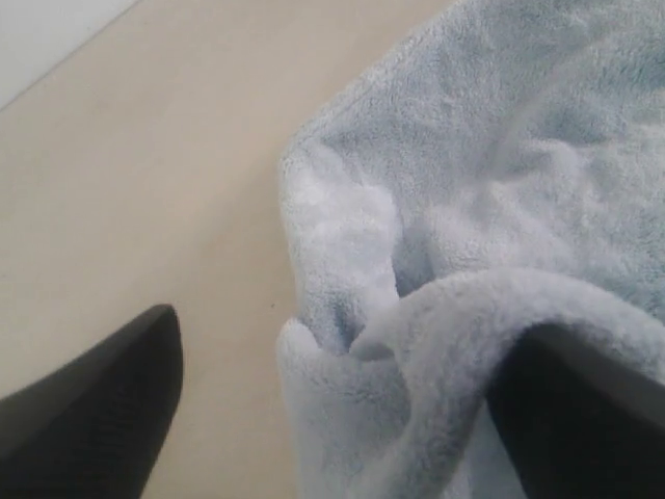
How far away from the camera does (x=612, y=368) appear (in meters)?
0.09

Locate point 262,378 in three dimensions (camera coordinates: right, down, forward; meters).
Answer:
(-0.040, 0.089, 0.300)

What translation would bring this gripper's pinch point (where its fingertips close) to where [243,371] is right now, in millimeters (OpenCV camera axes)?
(-53, 55, 186)

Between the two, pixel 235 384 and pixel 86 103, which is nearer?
pixel 235 384

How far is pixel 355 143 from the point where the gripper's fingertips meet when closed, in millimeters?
163

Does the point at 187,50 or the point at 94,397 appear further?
the point at 187,50

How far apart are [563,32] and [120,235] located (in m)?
0.31

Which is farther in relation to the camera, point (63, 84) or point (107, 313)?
point (63, 84)

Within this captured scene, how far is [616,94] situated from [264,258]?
207 millimetres

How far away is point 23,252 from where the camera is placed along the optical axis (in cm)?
41.4

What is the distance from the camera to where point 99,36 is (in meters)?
0.45

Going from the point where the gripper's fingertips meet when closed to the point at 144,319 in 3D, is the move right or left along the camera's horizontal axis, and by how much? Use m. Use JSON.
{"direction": "left", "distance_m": 0.038}

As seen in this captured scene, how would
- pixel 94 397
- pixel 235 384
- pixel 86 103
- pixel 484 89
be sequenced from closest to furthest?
pixel 94 397, pixel 484 89, pixel 235 384, pixel 86 103

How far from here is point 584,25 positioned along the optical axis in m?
0.25

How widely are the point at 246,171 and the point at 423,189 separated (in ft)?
0.44

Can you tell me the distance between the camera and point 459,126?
26.3 centimetres

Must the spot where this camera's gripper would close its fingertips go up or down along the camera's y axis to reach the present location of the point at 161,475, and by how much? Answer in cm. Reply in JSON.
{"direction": "down", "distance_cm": 11.8}

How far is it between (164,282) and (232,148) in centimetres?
10.2

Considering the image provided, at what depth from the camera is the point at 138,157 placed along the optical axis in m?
0.39

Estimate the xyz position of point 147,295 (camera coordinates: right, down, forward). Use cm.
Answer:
(-12.5, 4.7, 35.1)

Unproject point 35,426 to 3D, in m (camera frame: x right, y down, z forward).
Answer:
(-0.038, 0.026, 0.066)

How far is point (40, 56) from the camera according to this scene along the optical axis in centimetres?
43.6

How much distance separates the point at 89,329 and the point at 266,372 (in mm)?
148

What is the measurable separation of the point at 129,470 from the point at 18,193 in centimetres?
42.0

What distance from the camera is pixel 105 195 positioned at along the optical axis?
39.3 cm

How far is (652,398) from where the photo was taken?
7.5 cm

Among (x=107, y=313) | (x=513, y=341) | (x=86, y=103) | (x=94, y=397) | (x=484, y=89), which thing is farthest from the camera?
(x=86, y=103)
